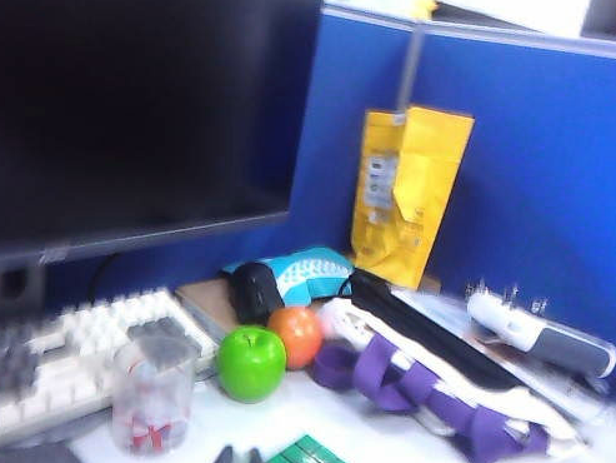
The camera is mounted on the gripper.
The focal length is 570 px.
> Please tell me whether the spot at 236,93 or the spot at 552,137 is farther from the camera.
the spot at 552,137
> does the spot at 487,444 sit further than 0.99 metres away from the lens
no
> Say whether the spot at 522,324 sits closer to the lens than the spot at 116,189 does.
no
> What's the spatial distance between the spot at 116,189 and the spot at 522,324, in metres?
approx. 0.500 metres
